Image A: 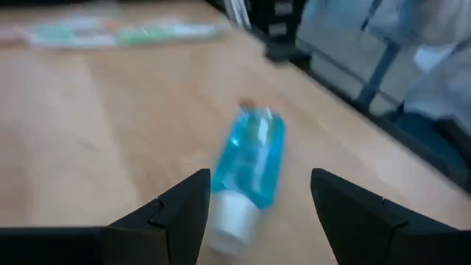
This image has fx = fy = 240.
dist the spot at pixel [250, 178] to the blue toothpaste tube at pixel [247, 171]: 4 mm
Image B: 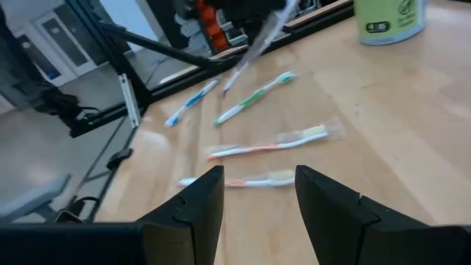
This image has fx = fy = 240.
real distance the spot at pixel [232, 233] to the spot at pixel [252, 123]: 198 mm
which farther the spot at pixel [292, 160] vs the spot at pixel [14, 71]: the spot at pixel [14, 71]
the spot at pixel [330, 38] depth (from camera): 551 mm
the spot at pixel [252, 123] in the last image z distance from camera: 408 mm
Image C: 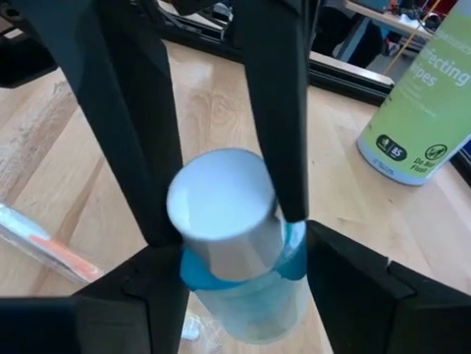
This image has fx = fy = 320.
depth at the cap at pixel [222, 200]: 64 mm
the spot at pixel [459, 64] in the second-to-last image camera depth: 318 mm
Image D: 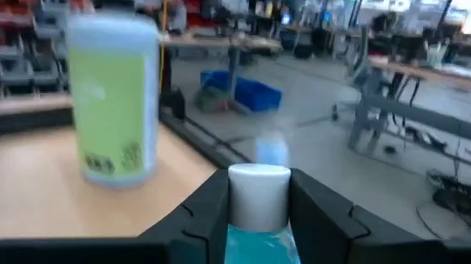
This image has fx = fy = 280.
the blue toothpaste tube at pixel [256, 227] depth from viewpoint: 100 mm
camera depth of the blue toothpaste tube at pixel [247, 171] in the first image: 120 mm
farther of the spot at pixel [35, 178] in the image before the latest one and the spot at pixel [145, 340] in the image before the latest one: the spot at pixel [35, 178] in the image before the latest one
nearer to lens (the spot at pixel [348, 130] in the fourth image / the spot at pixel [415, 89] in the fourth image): the spot at pixel [415, 89] in the fourth image
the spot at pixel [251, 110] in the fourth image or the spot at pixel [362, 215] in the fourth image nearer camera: the spot at pixel [362, 215] in the fourth image
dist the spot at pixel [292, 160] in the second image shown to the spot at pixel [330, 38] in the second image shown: 382 mm
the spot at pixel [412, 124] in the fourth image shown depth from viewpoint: 2474 mm
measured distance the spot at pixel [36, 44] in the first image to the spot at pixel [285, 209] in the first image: 265 mm
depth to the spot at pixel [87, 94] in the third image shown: 66 mm
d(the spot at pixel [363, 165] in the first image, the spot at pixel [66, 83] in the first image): 234 mm
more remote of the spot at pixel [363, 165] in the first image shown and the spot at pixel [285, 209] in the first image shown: the spot at pixel [363, 165] in the first image shown
